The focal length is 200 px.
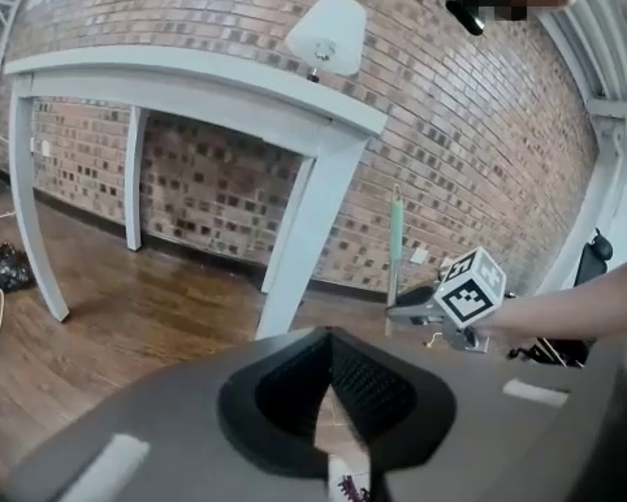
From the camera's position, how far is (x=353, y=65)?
39.5 cm

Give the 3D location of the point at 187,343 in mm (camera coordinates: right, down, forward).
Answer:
(-435, 329, 602)

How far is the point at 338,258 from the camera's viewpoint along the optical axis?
1.006 m

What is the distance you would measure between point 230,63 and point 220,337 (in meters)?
0.783

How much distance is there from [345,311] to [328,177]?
91.8cm

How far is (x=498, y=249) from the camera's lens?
1.122 meters

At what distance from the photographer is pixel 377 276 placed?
1095 millimetres

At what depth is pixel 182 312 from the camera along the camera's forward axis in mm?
693

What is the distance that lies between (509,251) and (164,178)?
90.27 inches

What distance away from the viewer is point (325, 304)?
1.031 metres

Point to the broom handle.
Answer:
(396, 229)

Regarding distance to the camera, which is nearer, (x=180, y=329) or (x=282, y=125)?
(x=282, y=125)

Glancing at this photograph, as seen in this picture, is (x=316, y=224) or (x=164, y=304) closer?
(x=316, y=224)

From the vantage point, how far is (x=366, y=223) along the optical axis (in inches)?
36.28

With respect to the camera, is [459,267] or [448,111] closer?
[459,267]

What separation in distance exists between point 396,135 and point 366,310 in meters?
0.929

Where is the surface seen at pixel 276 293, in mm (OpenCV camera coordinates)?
(-61, 70, 319)

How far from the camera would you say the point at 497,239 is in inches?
42.47
